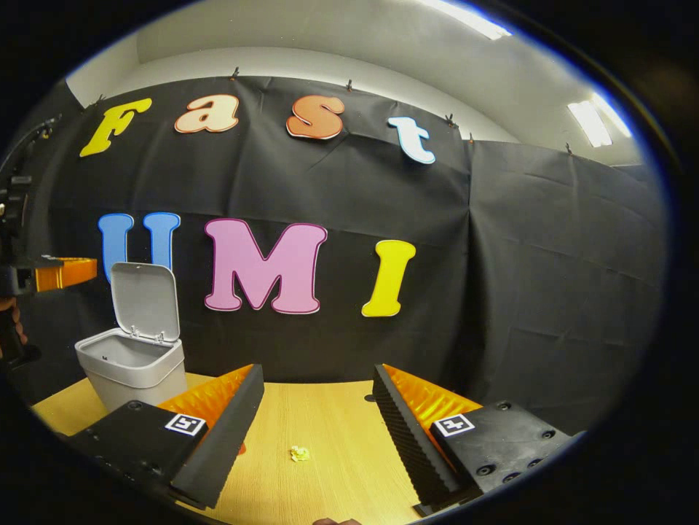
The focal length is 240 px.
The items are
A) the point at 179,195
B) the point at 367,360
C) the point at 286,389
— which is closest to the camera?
the point at 179,195

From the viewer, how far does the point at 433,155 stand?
3.217ft

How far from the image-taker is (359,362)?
0.86m

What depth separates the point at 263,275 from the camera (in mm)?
687

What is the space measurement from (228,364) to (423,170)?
3.958 feet

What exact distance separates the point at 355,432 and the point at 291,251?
0.67 meters

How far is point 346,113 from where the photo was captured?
833 mm

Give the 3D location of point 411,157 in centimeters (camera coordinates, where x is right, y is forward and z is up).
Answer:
(29.4, 92.4, 52.9)

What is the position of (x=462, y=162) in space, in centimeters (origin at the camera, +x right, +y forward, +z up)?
(65.3, 106.8, 61.8)

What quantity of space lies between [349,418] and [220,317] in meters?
0.56

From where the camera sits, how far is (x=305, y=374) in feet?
2.56

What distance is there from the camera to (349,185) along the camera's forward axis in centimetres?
80.0

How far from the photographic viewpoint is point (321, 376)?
2.642ft

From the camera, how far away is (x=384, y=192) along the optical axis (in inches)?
33.56

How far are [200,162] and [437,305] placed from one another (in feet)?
3.72

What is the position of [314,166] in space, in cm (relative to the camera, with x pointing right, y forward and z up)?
(-11.2, 76.0, 39.0)

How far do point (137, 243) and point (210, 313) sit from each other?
377 millimetres

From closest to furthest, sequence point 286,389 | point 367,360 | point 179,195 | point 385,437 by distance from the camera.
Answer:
point 385,437
point 179,195
point 286,389
point 367,360

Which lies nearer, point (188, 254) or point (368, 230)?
point (188, 254)

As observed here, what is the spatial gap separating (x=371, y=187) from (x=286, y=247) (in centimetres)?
41.2

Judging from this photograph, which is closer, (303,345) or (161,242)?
(161,242)

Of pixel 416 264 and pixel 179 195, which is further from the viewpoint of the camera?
pixel 416 264

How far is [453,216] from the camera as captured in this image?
0.99 metres
